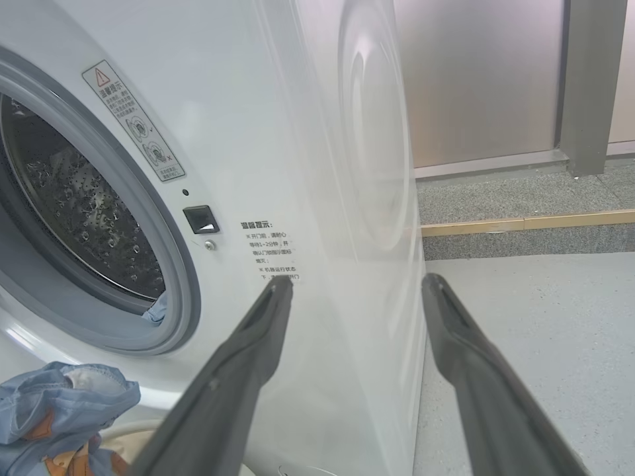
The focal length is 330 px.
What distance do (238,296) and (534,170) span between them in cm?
108.9

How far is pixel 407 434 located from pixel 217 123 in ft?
1.52

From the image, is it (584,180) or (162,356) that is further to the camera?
(584,180)

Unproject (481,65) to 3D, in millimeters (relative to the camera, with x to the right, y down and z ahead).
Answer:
(513, -543, 956)

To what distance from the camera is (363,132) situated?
12.02 inches

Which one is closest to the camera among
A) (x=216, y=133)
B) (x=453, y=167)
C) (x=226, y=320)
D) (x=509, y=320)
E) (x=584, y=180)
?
(x=216, y=133)

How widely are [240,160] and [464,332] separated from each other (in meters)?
0.17

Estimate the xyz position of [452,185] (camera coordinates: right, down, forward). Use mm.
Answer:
(456, -179, 1062)

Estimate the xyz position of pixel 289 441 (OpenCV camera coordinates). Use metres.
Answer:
(-0.032, 0.232, 0.374)

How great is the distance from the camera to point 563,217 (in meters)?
0.76

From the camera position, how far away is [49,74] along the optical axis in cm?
23.8

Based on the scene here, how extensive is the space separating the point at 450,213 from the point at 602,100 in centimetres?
52.2

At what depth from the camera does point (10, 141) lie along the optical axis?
1.405ft

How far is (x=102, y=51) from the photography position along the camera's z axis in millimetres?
199

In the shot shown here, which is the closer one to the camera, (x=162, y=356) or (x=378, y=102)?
(x=378, y=102)

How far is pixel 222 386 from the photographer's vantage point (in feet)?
0.24

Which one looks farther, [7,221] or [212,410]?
[7,221]

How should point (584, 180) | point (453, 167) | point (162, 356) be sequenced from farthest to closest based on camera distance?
1. point (453, 167)
2. point (584, 180)
3. point (162, 356)

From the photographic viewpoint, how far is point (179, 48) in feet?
0.59

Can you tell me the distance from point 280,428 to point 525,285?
2.207 ft

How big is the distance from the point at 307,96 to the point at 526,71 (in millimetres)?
1071

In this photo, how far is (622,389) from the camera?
0.48 m

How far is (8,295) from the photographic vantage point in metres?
0.46
